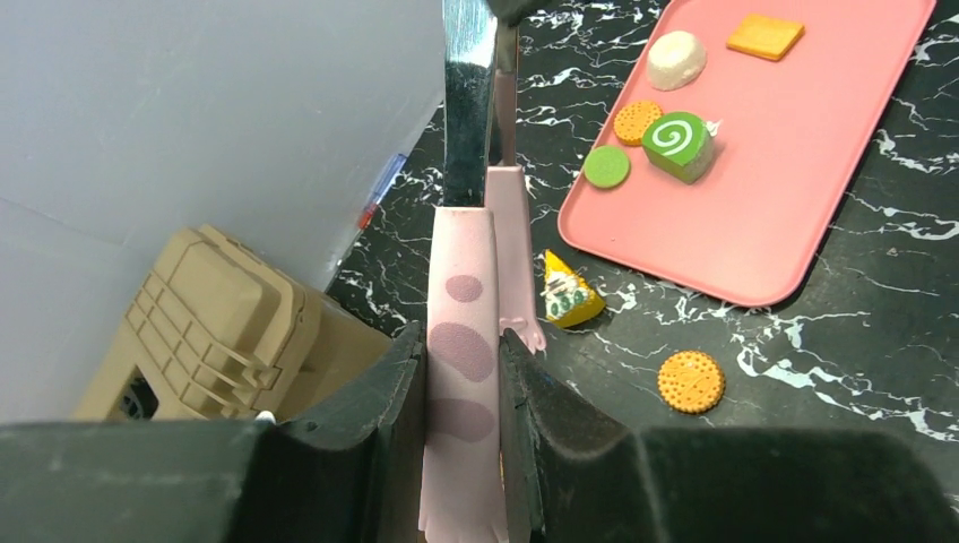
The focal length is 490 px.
To be horizontally centred in the wrist-camera photo, does the round yellow toy biscuit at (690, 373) need to move right or left? Answer: left
From this view, does the small green disc appear narrower than 2cm? Reply YES or NO. Answer: NO
Direction in the image for moving the small green disc to the round yellow toy biscuit? Answer up or down. Answer: down
I need the image direction: is the pink-red tray at (720, 234) up or down from the round yellow toy biscuit in this shot? Answer: up
Must the pink-red tray at (720, 234) go left or right to be in the horizontal centre of the picture? Answer: left
